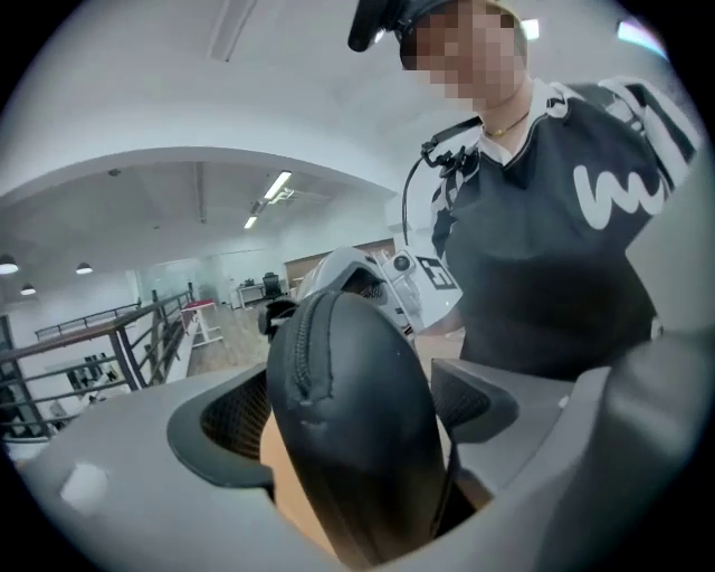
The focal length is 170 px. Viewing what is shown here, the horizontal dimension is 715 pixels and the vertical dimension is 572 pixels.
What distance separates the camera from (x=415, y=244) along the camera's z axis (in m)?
2.637

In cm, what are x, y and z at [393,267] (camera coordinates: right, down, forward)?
(4.1, -1.6, 17.2)

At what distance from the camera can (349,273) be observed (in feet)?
0.469

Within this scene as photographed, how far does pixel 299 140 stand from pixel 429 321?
2.012 metres

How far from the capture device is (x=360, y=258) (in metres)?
0.155

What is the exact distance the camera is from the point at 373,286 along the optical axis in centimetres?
17.3

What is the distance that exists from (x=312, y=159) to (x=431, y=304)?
1.920m

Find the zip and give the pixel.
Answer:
(298, 355)

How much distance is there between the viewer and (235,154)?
103.1cm

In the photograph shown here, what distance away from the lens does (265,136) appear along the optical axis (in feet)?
3.671

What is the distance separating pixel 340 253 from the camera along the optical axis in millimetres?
146

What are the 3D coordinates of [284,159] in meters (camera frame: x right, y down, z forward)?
(-0.654, -1.171, 1.309)

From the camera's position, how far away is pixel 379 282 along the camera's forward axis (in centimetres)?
16.8
